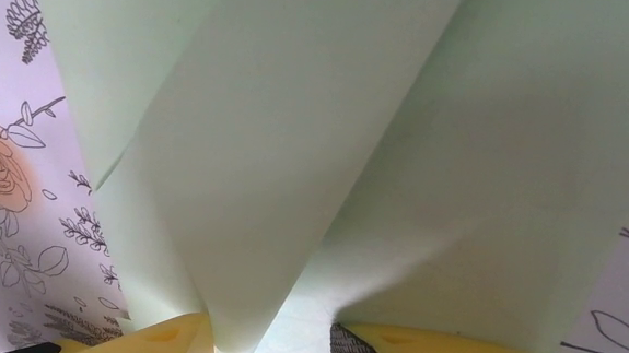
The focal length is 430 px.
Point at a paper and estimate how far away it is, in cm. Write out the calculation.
Pixel: (481, 216)
Endpoints: (372, 158), (588, 288)
Span in pixels = √((588 − 372)² + (288 − 158)²) = 252 px
Physical span ≈ 3.7 cm
Distance = focal length × physical span ÷ span in pixels = 430 × 3.7 ÷ 252 = 6.3 cm
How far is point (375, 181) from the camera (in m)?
0.068
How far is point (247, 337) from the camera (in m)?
0.102
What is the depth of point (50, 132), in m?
0.096
